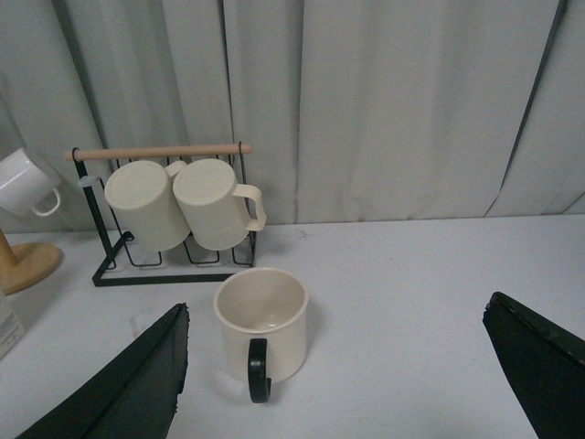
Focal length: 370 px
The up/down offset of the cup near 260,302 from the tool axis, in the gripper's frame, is 9 inches down.
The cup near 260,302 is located 13 inches from the end effector's fingertips.
